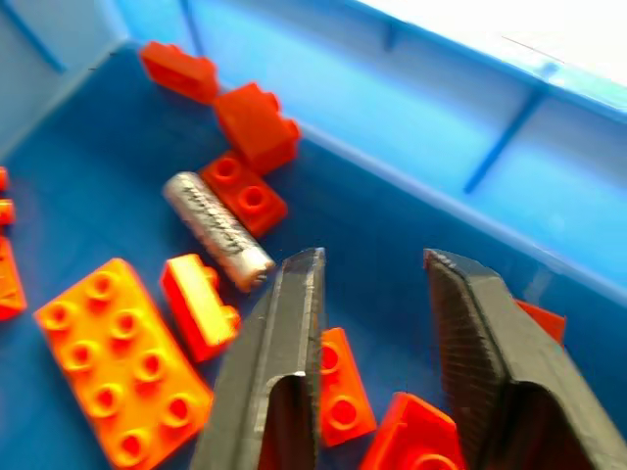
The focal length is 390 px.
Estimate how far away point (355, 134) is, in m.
0.152
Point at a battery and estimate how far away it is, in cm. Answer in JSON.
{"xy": [245, 261], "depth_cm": 13.1}
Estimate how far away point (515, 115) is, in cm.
10.3
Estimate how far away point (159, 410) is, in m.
0.112
